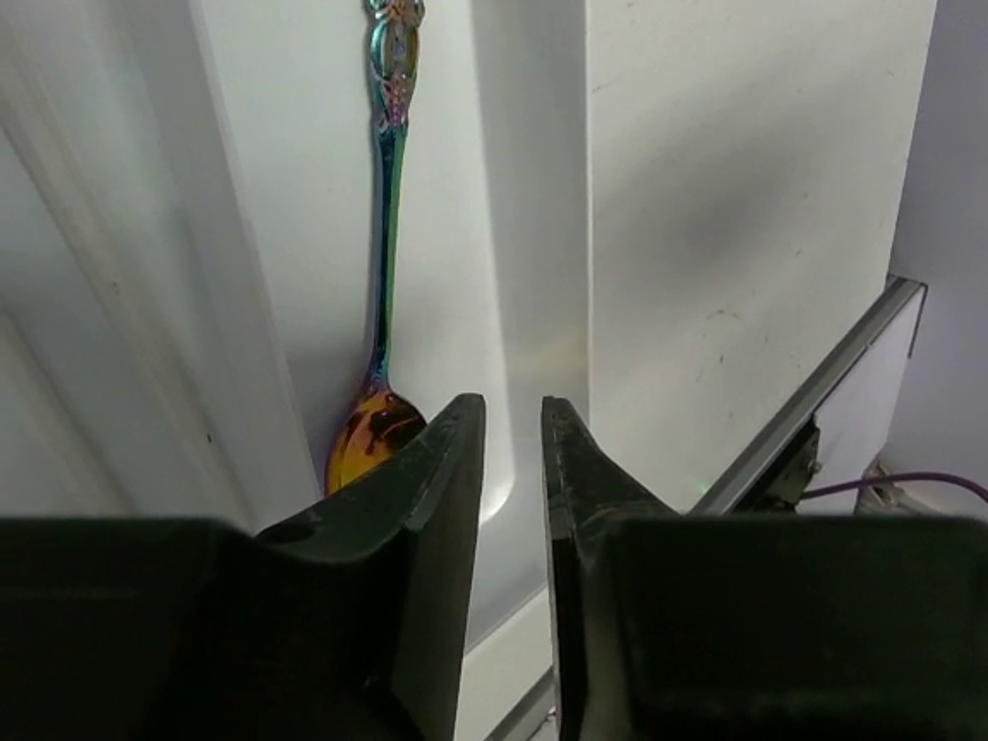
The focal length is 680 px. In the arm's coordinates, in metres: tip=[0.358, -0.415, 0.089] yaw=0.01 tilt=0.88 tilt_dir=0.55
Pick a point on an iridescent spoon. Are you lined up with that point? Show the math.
Iridescent spoon: pixel (383, 422)
Going straight down, the gripper lands at: (356, 323)
Offset right in the image ≈ 0.001 m
Offset up in the image ≈ -0.031 m
Image right, in the arm's axes = (cos(yaw), sin(yaw)) = (cos(0.01), sin(0.01)) = (1.000, 0.010)
Image up, in the arm's axes = (-sin(yaw), cos(yaw)) = (-0.010, 1.000)
Move = offset right * image right + offset up * image up = 0.001 * (1.000, 0.010) + (-0.031) * (-0.010, 1.000) = (0.001, -0.031) m
New position = tip + move = (0.358, -0.415) + (0.001, -0.031) = (0.359, -0.446) m
Distance to move = sqrt(0.001^2 + (-0.031)^2) = 0.031 m
Lined up (within 0.02 m)? 0.031 >= 0.02, so no
